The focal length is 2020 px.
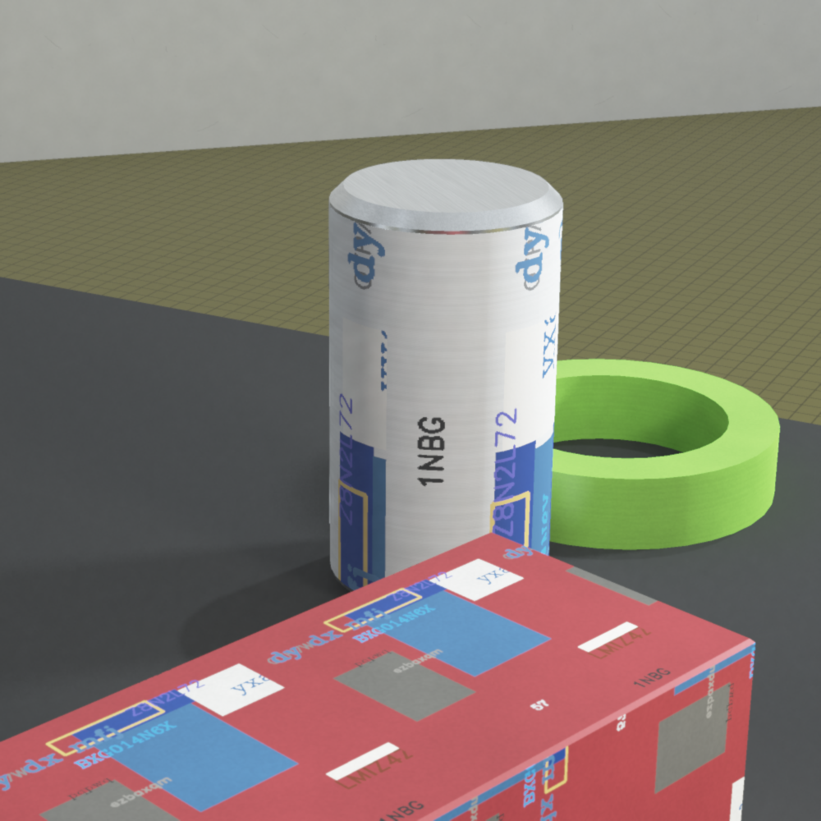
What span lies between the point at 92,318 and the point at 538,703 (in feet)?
1.706

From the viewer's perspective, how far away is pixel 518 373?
563mm

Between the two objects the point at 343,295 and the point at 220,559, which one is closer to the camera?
the point at 343,295

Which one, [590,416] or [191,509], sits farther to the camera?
[590,416]

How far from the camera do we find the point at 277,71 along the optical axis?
12.154 ft

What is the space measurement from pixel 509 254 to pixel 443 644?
0.201 m

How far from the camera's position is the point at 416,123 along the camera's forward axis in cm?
382.8

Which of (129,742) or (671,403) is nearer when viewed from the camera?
(129,742)

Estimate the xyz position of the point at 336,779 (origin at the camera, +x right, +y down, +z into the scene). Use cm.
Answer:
(-1.2, 5.9, 32.4)

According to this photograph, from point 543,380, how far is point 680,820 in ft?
0.726

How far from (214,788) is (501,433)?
257 millimetres

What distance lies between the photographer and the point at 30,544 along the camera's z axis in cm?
63.2

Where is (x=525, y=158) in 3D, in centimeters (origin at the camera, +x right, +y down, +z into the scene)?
(20.9, -45.6, 366.8)

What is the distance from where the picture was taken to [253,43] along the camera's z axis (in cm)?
367.2

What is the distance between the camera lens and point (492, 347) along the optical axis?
55.6 centimetres

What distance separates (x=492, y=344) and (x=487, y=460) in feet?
0.113

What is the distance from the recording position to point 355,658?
0.362 m

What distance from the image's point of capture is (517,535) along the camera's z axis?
583mm

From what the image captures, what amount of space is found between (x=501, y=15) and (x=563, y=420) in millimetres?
3184

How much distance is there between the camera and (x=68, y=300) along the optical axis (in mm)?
857

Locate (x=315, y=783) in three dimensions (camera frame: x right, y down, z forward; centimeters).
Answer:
(-1.5, 6.0, 32.3)

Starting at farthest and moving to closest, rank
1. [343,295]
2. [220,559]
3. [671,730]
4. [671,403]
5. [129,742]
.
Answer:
[671,403] → [220,559] → [343,295] → [671,730] → [129,742]

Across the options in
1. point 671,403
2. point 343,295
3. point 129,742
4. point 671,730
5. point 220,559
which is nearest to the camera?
point 129,742
